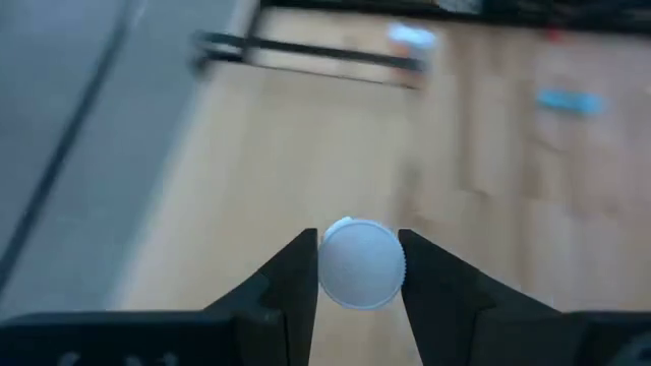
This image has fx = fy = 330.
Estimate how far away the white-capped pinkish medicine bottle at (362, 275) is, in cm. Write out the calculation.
Physical size ≈ 2.6 cm
Opposite edges: (362, 220), (362, 309)
Size in pixels = 309 - 220 = 89 px
Depth = focal length × physical size / size in pixels = 330 × 2.6 / 89 = 9.6 cm
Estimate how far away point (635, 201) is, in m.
0.394
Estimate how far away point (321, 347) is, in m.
0.226
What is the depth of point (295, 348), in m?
0.071
